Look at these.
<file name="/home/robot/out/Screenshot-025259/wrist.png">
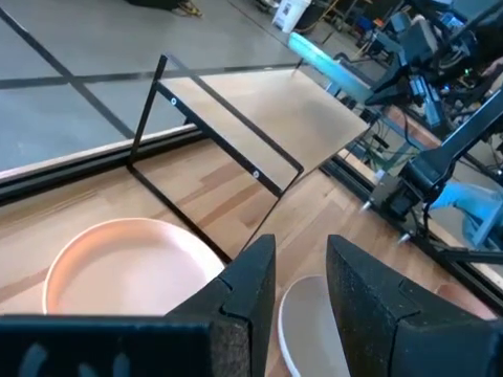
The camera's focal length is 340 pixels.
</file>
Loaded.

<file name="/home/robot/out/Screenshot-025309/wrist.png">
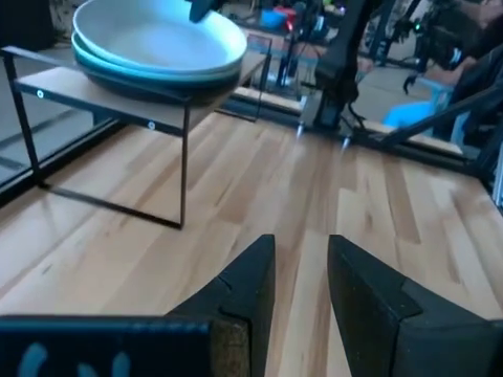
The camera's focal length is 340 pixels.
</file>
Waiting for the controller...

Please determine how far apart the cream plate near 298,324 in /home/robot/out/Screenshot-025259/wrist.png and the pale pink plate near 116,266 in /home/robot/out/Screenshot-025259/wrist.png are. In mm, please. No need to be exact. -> about 229 millimetres
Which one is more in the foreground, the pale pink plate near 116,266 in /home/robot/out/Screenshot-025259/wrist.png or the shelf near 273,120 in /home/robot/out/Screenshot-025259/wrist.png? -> the pale pink plate
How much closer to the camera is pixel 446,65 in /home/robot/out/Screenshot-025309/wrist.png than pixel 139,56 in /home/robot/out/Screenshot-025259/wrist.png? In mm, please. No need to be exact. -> 1124 millimetres
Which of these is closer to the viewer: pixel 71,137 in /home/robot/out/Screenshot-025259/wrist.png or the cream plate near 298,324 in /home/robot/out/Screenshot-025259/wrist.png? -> the cream plate near 298,324 in /home/robot/out/Screenshot-025259/wrist.png
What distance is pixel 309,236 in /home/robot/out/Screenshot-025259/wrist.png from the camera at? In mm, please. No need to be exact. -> about 573 millimetres
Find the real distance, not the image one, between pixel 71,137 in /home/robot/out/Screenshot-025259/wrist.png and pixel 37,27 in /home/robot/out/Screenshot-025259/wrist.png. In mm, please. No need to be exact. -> about 1132 millimetres
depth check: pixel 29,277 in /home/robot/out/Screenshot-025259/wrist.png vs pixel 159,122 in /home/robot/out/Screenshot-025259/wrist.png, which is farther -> pixel 159,122 in /home/robot/out/Screenshot-025259/wrist.png
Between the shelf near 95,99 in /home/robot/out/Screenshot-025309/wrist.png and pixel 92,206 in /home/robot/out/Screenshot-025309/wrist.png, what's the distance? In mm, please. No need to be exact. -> about 151 millimetres
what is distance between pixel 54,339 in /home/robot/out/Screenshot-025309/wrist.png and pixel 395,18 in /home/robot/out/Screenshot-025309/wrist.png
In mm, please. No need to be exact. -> about 2390 millimetres
